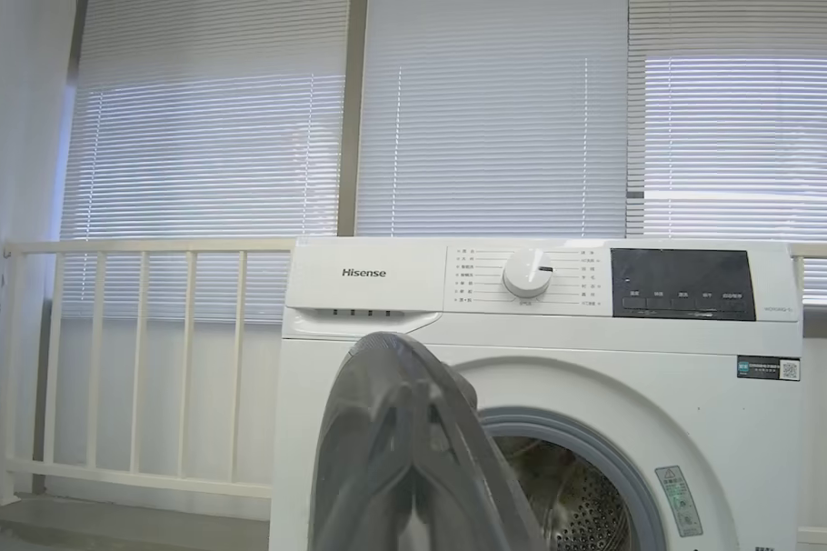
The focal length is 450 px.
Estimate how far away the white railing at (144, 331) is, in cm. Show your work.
True span ≈ 69.8 cm
Edges: (144, 241), (144, 486)
Span in pixels = 486 − 241 = 245 px
Depth = focal length × true span / span in pixels = 450 × 69.8 / 245 = 128.2 cm
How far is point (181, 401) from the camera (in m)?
1.268
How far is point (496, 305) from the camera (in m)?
0.508
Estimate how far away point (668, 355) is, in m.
0.466
